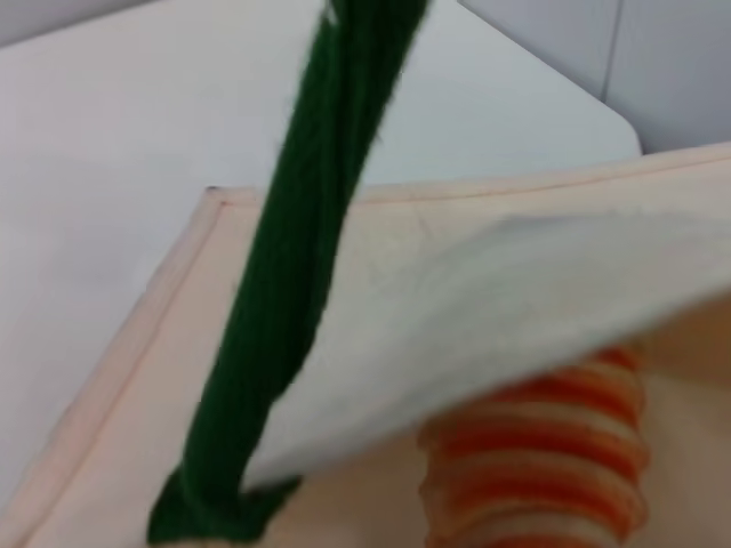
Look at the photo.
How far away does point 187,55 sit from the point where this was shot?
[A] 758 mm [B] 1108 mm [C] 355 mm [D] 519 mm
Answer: [D] 519 mm
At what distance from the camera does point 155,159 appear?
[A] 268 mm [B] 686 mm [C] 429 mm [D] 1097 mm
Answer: [C] 429 mm
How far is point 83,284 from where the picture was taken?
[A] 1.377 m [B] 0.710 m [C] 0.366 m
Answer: [C] 0.366 m
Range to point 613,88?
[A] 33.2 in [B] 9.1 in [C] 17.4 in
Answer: [C] 17.4 in
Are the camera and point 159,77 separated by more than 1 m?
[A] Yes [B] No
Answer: [B] No
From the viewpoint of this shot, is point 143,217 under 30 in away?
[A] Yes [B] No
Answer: [A] Yes
